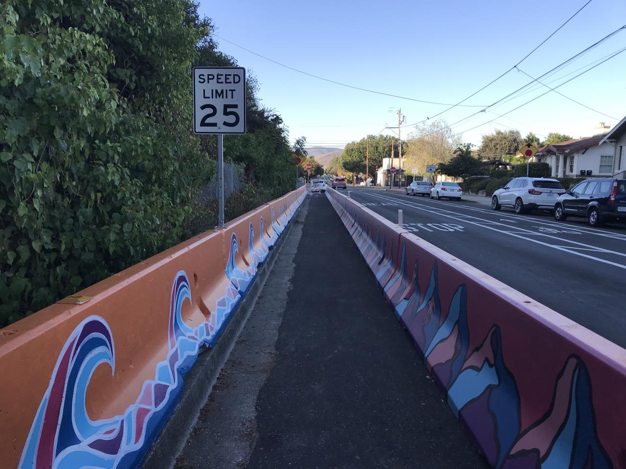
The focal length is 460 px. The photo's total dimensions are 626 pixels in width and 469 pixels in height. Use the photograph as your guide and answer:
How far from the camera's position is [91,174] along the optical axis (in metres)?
4.04

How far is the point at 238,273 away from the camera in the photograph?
6.42m

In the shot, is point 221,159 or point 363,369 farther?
point 221,159

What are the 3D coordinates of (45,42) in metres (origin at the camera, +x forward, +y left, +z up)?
(3.67, 2.13, 1.53)

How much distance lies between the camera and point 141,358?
10.2 feet

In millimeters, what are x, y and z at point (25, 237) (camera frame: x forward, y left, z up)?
(3588, 2242, -21)

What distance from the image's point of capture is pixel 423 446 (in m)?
3.19

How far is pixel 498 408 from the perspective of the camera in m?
2.89

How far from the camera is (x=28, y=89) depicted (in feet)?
10.3

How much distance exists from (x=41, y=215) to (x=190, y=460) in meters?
2.12

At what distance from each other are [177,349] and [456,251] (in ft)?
27.7

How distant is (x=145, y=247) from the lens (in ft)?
16.3

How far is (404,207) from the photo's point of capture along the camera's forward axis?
27297 millimetres

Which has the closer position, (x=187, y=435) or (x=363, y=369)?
(x=187, y=435)

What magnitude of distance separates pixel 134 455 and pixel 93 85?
2884 millimetres

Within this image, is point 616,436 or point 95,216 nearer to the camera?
point 616,436

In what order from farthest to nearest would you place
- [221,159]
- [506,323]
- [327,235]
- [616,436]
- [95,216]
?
[327,235], [221,159], [95,216], [506,323], [616,436]

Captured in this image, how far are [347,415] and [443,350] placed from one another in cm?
108

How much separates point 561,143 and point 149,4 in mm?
48939

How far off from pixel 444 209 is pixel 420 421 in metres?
23.2

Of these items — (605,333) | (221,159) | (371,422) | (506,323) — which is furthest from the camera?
(221,159)

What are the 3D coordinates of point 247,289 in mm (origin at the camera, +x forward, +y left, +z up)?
(6500, 928, -776)

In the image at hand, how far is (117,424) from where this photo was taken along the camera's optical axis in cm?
258
